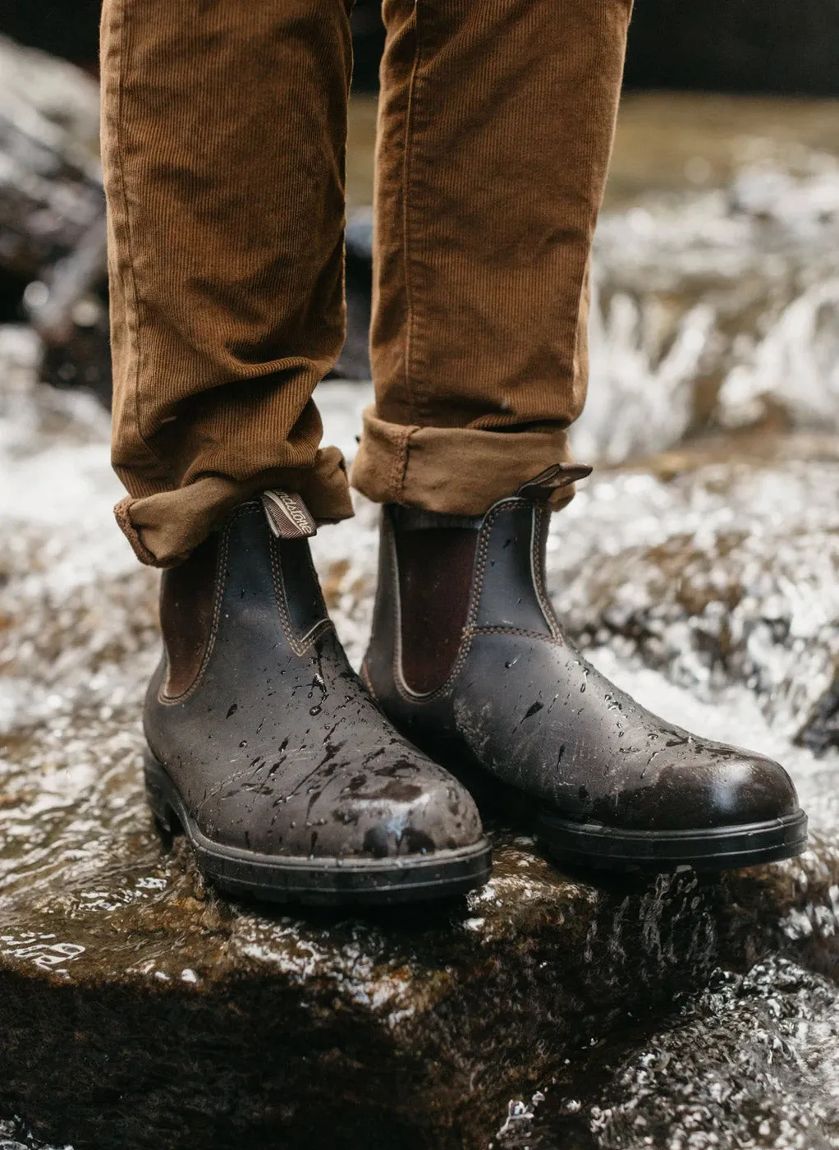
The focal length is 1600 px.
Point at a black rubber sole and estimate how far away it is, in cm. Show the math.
Position in the image: (318, 871)
Edges: (158, 822), (483, 885)
Size in the image = √((483 - 158)² + (885 - 822)²) = 331 px
True size ≈ 16.9 cm
Distance from the camera = focal length · true size / size in the image = 1600 · 16.9 / 331 = 81.7 cm
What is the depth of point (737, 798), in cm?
86.0
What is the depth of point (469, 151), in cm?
92.5
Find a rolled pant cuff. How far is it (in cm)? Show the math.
Position in the image: (217, 498)
Edges: (123, 531), (346, 477)
Size in the image = √((346 - 123)² + (531 - 477)²) = 229 px
True size ≈ 13.0 cm
Distance from the camera = focal length · true size / size in the image = 1600 · 13.0 / 229 = 90.8 cm
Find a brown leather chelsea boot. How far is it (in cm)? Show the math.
Position in the image: (552, 704)
Edges: (382, 555), (738, 866)
Size in the image = √((738 - 382)² + (866 - 555)²) = 473 px
True size ≈ 27.7 cm
Distance from the camera = focal length · true size / size in the image = 1600 · 27.7 / 473 = 93.7 cm
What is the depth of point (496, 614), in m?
0.96
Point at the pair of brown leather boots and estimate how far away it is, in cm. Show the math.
Position in the image: (421, 722)
Edges: (158, 667), (798, 805)
Size in the image = √((798 - 158)² + (805 - 667)²) = 655 px
True size ≈ 37.5 cm
Distance from the camera = focal length · true size / size in the image = 1600 · 37.5 / 655 = 91.6 cm
